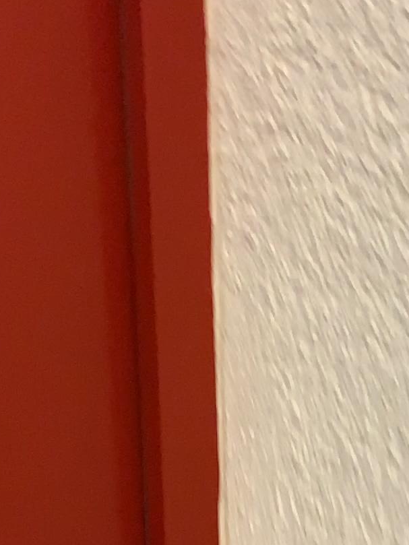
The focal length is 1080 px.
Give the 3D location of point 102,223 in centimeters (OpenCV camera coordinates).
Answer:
(-4, -2, 46)

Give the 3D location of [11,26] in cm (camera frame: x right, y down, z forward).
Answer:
(-7, -9, 44)

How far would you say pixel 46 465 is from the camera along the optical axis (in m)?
0.46

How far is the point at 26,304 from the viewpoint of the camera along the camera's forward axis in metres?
0.45

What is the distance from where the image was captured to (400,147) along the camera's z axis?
0.36 meters

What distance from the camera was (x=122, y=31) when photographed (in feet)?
1.43

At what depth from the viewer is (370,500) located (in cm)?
39

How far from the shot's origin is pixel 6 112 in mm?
434

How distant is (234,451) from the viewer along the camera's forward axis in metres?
0.48

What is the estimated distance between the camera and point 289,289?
1.39ft

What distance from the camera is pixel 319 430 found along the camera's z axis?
1.36ft

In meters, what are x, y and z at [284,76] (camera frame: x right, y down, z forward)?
(0.03, -0.07, 0.41)
